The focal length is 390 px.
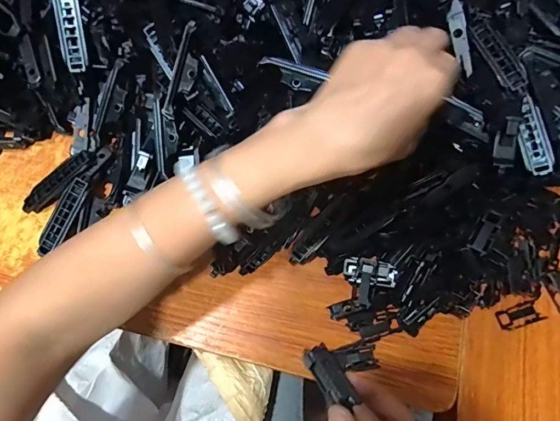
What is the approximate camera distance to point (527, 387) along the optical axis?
34.0 centimetres

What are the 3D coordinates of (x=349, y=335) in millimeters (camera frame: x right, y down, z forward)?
(60, 107, 333)

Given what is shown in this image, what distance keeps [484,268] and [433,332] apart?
0.239 ft

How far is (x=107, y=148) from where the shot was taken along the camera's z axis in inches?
14.33

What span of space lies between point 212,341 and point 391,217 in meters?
0.189

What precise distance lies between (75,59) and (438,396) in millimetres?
421

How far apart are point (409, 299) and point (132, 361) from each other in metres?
0.373

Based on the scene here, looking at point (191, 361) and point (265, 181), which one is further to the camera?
point (191, 361)

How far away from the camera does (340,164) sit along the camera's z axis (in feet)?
0.767

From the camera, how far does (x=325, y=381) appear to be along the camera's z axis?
0.866 ft

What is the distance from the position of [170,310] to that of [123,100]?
0.193 meters

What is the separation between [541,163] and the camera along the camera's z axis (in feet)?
1.071

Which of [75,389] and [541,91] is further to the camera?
[75,389]

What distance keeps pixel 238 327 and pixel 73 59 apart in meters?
0.272

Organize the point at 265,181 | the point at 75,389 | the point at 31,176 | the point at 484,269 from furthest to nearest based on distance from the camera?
the point at 75,389, the point at 31,176, the point at 484,269, the point at 265,181

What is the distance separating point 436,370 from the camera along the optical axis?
0.334 m

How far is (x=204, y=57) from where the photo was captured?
1.120 ft

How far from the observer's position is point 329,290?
0.354 metres

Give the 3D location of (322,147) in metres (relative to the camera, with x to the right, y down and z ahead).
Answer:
(0.025, -0.037, 0.231)

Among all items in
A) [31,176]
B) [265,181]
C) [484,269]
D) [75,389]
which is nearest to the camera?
[265,181]

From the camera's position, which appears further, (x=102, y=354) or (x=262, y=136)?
(x=102, y=354)

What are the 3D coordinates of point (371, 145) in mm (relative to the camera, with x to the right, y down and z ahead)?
(54, -38, 233)

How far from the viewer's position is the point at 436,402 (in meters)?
0.325
